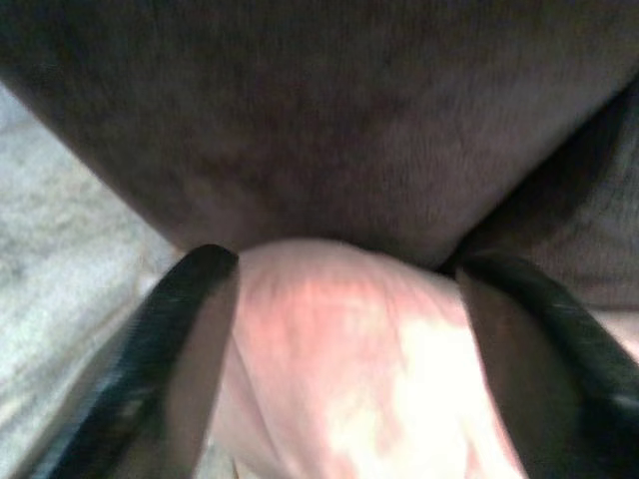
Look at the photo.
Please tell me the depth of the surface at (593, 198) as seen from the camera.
The camera is 16 centimetres from the surface at (593, 198).
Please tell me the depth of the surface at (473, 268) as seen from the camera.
The camera is 10 centimetres from the surface at (473, 268).
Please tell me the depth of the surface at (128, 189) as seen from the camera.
The camera is 20 centimetres from the surface at (128, 189).
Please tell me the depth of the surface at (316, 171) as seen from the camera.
The camera is 17 centimetres from the surface at (316, 171).
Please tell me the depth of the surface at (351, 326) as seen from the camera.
The camera is 17 centimetres from the surface at (351, 326).
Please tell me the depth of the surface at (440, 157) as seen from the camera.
The camera is 15 centimetres from the surface at (440, 157).
